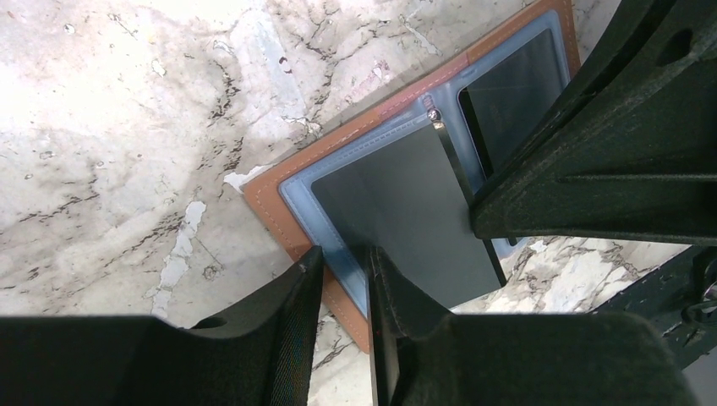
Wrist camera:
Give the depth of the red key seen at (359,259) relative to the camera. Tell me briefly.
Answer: This photo doesn't show any red key.
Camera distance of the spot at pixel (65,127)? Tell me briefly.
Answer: Along the camera's viewing axis, the spot at pixel (65,127) is 11.2 cm out.
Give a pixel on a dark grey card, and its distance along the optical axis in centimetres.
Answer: (397,203), 15.7 cm
